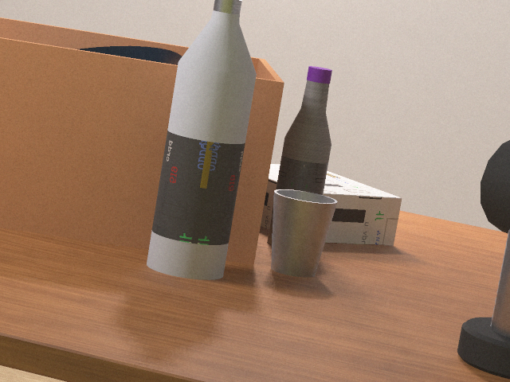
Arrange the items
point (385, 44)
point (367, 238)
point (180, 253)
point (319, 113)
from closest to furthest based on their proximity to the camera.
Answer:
point (180, 253) → point (319, 113) → point (367, 238) → point (385, 44)

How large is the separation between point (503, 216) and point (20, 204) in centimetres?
59.9

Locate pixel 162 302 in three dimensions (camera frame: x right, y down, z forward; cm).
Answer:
(-9.6, 11.5, 180.4)

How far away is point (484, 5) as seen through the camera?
5508mm

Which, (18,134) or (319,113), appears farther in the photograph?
(319,113)

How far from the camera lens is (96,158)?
2045mm

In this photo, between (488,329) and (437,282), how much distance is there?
39.2 centimetres

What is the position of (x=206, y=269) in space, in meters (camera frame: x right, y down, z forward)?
(-0.054, 0.087, 1.948)

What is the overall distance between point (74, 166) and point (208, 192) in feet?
0.653

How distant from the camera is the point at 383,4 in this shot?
5522mm

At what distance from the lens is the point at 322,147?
7.194 feet

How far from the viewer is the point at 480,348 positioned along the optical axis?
173.6cm

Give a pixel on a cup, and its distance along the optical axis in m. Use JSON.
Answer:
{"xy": [300, 231], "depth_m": 2.036}

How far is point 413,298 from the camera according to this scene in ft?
6.693

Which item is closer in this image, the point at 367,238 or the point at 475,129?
the point at 367,238

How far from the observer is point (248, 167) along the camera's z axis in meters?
2.059

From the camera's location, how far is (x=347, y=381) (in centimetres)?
161.2

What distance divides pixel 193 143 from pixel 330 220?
22.2 cm
